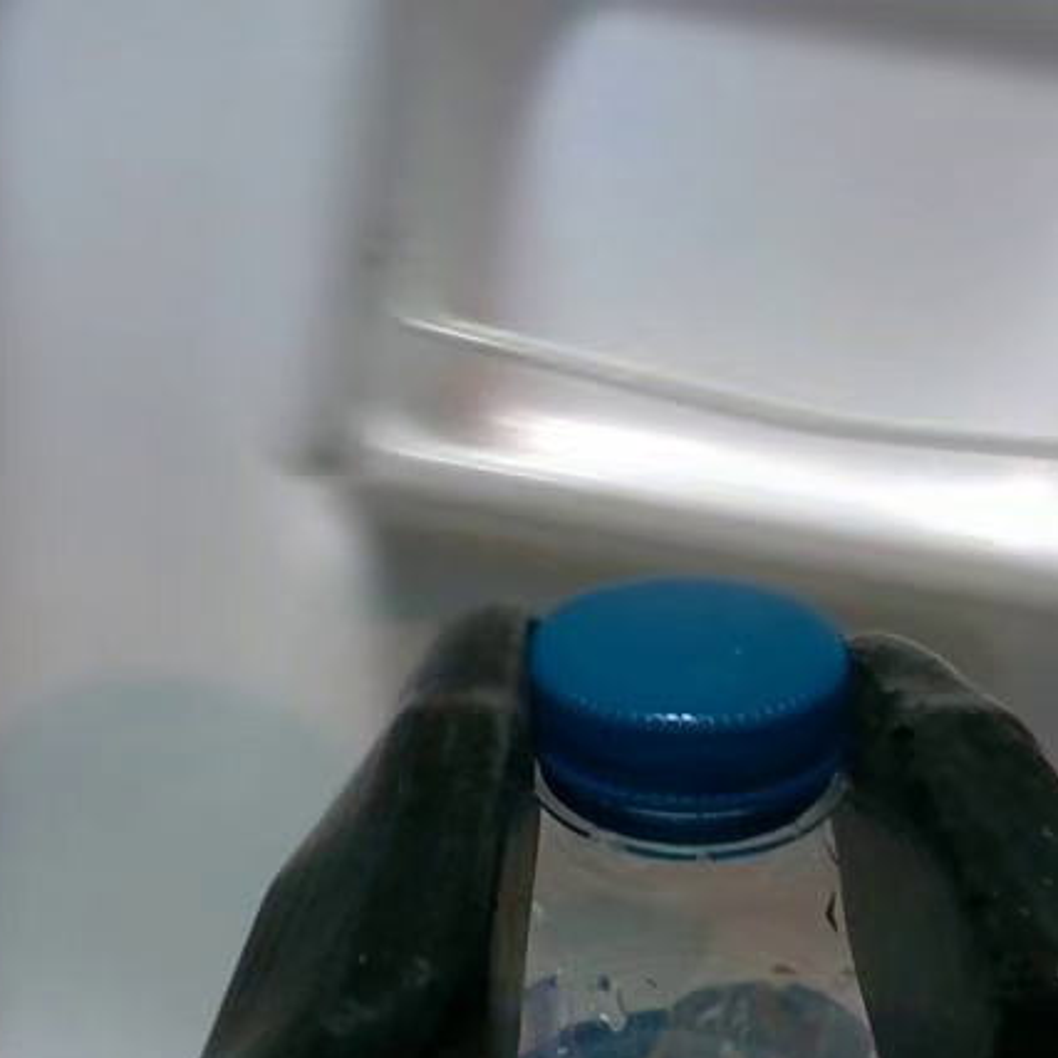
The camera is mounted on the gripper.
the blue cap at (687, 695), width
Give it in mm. 26
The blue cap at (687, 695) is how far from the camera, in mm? 80
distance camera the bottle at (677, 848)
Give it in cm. 8.1
